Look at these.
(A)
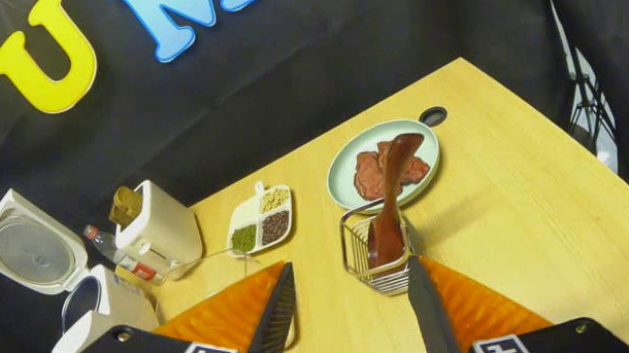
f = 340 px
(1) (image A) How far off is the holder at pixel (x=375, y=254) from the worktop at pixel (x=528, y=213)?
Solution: 19.6 cm
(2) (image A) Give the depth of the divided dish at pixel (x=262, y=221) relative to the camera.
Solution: 62.2 cm
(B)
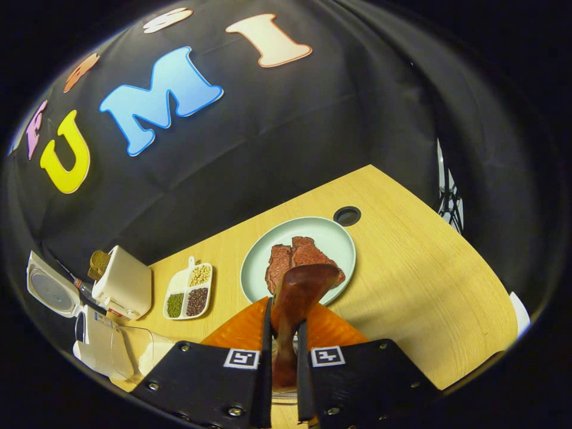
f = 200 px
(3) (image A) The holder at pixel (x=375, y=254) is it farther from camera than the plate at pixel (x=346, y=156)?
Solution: No
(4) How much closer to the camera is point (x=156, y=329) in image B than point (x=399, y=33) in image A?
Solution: 37.6 cm
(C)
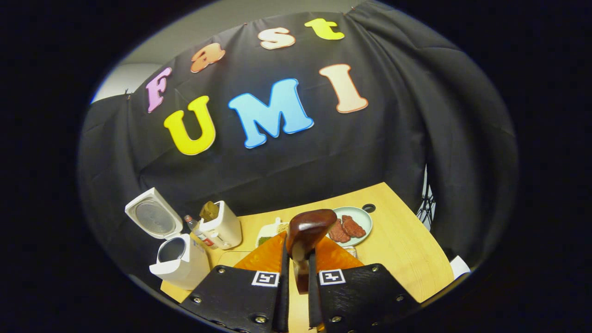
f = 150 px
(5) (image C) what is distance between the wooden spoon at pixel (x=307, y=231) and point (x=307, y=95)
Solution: 67.6 cm
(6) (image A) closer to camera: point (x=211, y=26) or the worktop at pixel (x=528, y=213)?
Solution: The worktop at pixel (x=528, y=213)
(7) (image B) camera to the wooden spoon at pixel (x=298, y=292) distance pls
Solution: 8.3 cm
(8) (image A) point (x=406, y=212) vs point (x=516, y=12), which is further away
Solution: Point (x=516, y=12)
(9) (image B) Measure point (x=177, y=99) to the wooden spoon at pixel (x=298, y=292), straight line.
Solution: 58.2 cm
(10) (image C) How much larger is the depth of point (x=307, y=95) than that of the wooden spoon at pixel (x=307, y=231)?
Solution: 52.1 cm
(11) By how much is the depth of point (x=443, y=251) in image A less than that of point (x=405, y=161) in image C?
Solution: 22.4 cm
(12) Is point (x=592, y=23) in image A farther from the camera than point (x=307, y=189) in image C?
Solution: No
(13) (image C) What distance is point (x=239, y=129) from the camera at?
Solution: 64.7 cm
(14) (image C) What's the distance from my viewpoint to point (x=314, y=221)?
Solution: 8.5 cm
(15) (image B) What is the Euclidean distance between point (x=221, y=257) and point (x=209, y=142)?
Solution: 34.3 cm
